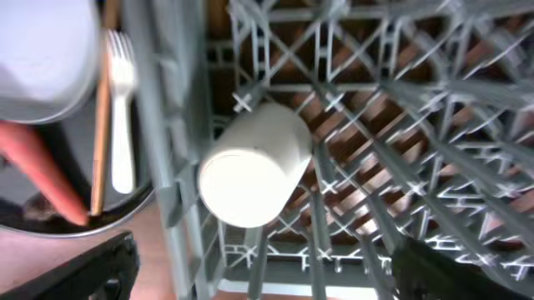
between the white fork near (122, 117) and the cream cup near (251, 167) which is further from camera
The white fork.
